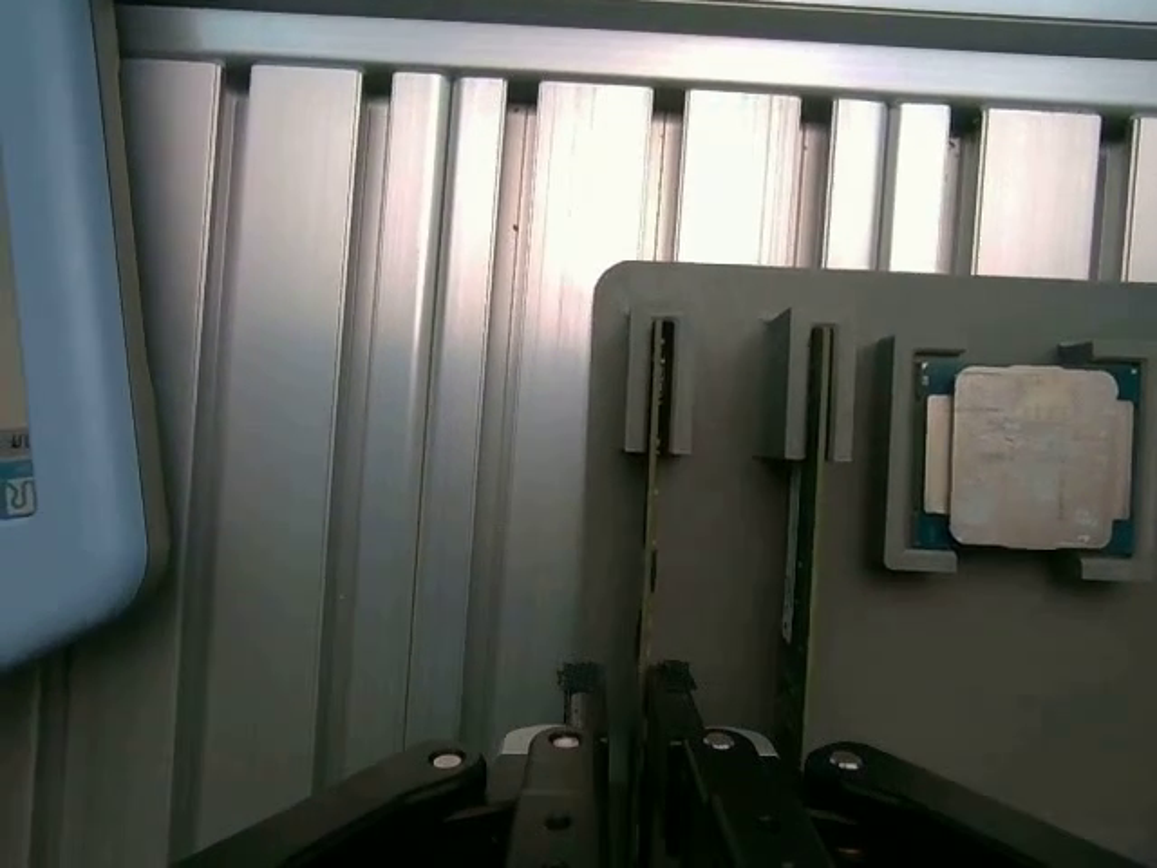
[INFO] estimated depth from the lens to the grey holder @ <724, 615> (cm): 18.3
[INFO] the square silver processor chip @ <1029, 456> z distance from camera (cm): 16.7
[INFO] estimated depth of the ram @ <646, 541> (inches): 6.4
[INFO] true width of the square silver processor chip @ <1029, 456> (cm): 4.3
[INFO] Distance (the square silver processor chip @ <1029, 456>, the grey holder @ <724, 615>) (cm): 8.2
